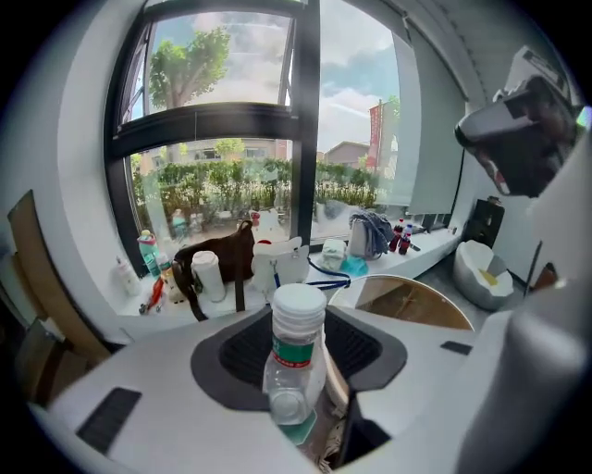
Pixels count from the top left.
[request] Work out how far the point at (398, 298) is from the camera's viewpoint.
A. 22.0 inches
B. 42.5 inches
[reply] A. 22.0 inches
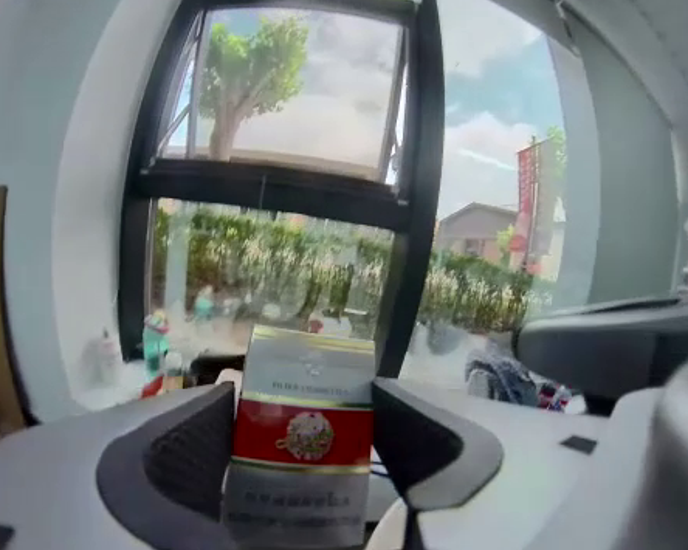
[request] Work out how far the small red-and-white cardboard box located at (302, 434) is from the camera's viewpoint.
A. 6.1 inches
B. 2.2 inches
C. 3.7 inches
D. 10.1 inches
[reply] C. 3.7 inches
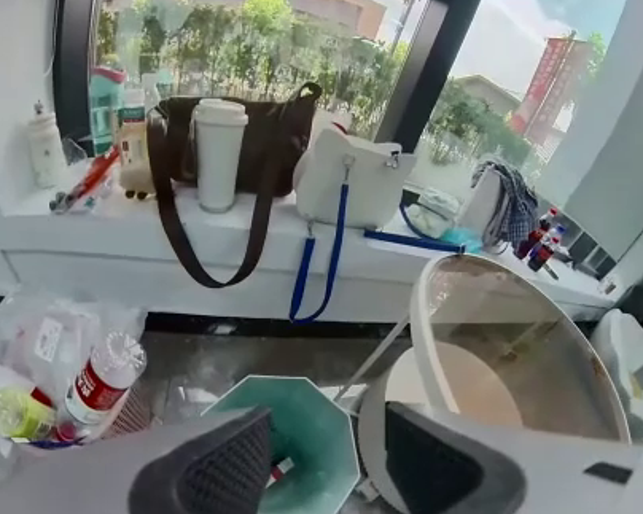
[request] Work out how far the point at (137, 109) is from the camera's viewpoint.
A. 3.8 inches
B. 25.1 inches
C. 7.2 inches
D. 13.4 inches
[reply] D. 13.4 inches
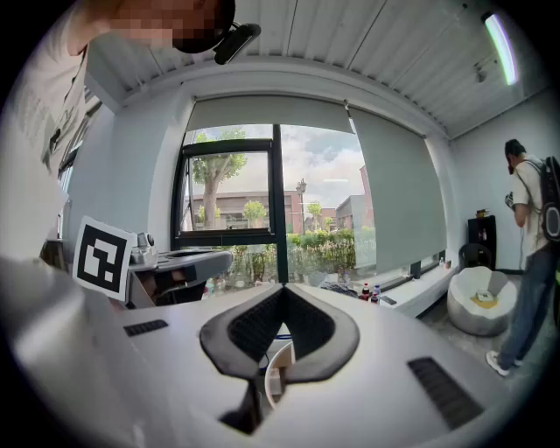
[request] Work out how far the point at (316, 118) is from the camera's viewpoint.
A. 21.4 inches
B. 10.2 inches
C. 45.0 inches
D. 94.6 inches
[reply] C. 45.0 inches
